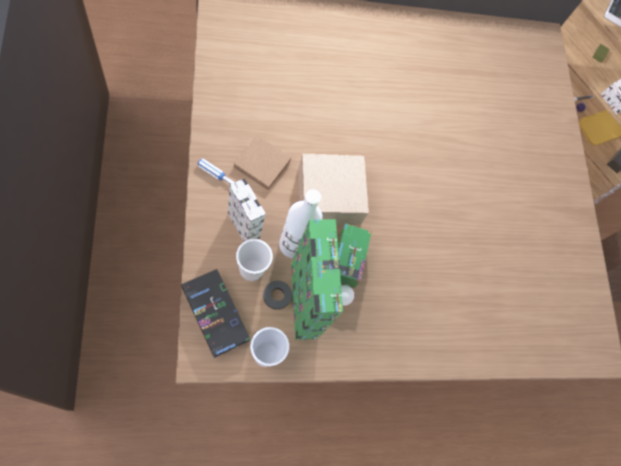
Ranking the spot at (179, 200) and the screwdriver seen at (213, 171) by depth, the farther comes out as the spot at (179, 200).
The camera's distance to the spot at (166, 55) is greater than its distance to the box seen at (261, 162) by 0.85 m.
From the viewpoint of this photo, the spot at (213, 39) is 1.68 m away.
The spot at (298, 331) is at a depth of 1.38 m.
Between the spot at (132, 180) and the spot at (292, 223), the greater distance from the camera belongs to the spot at (132, 180).
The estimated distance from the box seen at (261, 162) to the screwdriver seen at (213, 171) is 0.12 m.
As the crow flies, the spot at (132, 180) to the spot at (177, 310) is 0.50 m.
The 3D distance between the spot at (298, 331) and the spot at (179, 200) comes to 1.00 m.
